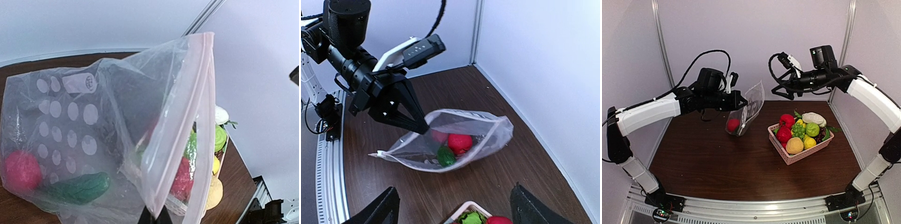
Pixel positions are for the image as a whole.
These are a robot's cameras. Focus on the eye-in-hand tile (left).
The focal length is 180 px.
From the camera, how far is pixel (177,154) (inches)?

approximately 2.4 in

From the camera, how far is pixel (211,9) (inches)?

approximately 24.0 in

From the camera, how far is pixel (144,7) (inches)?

approximately 19.5 in

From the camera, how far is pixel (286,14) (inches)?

approximately 16.3 in

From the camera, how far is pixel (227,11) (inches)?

approximately 22.9 in

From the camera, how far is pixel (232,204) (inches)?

approximately 18.6 in

